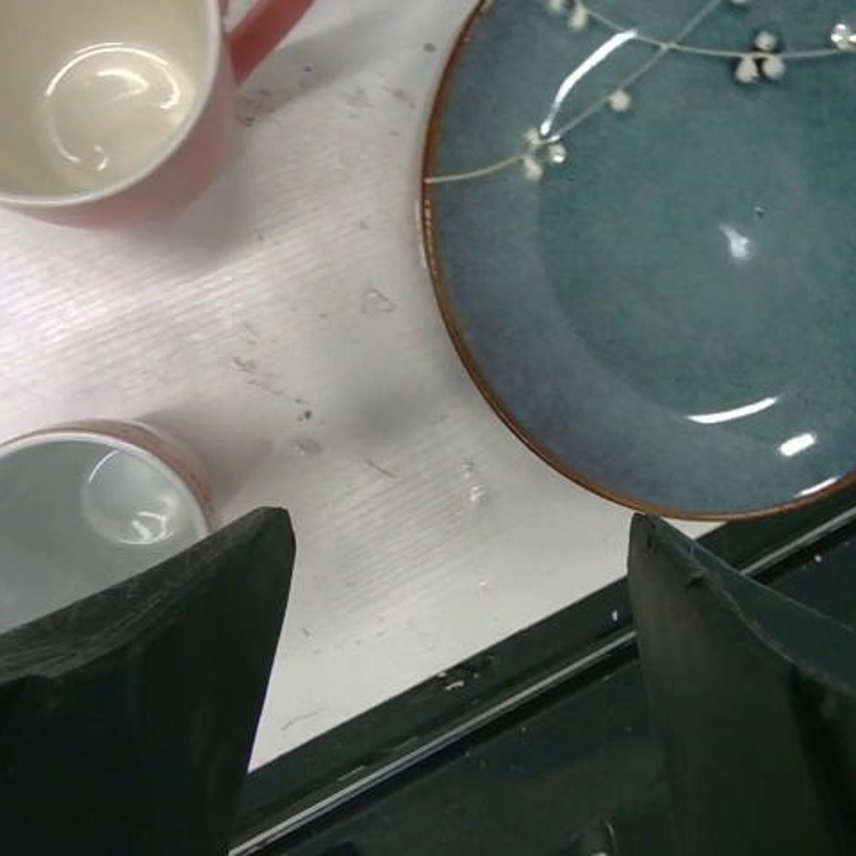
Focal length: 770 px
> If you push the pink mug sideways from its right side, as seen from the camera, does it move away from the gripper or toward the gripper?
away from the gripper
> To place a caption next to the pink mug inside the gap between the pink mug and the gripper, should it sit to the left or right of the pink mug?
right
